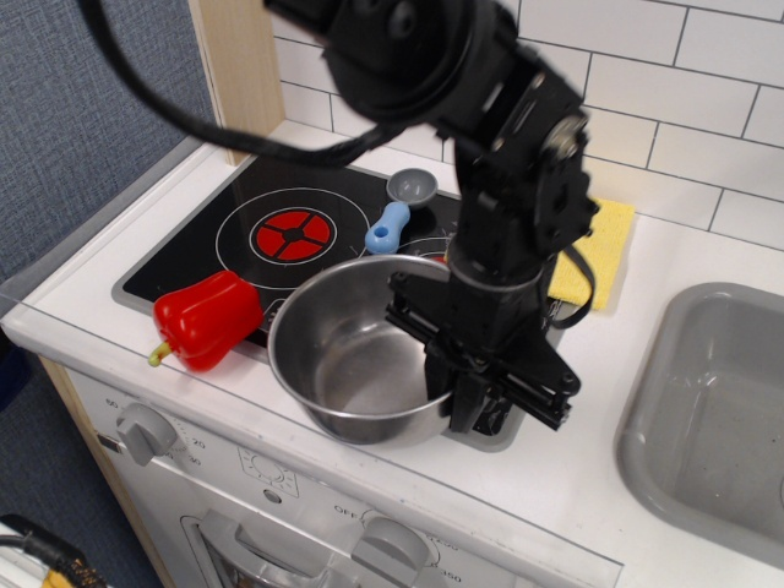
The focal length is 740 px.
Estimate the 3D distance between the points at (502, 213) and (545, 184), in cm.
2.5
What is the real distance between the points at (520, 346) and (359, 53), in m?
0.20
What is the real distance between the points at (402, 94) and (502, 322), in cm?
15.0
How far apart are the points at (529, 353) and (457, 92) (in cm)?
17.0
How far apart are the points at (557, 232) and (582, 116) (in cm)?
5.1
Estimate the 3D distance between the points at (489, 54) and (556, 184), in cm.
8.7
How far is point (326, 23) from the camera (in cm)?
16.6
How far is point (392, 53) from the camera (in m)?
0.18
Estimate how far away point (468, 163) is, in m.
0.30
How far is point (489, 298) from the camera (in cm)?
31.2
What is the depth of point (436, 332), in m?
0.36
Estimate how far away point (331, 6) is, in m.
0.16
